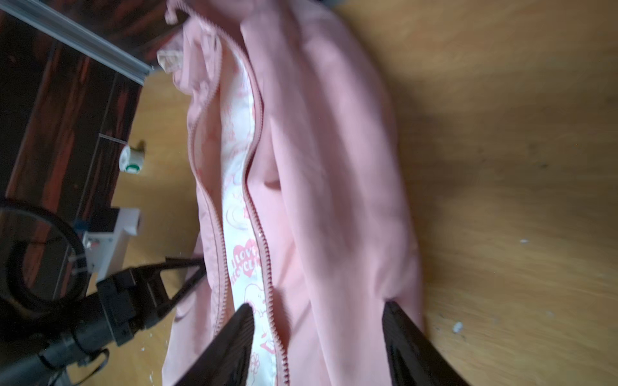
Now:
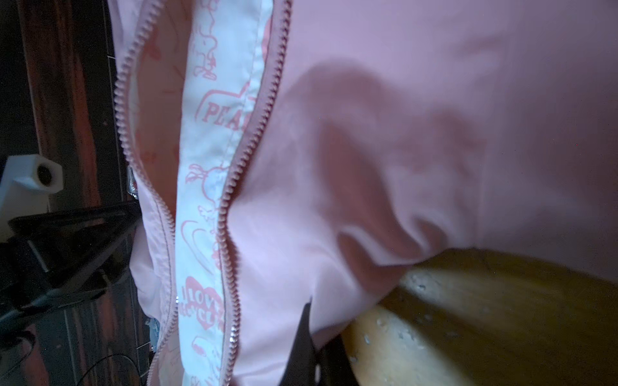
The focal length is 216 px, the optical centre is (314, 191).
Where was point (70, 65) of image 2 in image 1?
[62, 139]
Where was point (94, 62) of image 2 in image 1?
[85, 138]
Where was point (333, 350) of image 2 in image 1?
moved
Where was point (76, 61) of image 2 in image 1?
[69, 136]
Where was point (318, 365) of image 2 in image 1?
on the gripper
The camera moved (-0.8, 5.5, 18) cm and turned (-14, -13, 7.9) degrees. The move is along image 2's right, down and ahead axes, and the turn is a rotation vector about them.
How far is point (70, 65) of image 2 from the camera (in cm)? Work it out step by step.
Same point in image 1: (62, 139)
Lens distortion: small, but non-square pixels can throw off triangulation
Depth by eye: about 44.0 cm
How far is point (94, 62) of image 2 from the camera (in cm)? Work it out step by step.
Same point in image 1: (85, 138)
Lens distortion: small, but non-square pixels can throw off triangulation
Depth by eye: about 46.4 cm
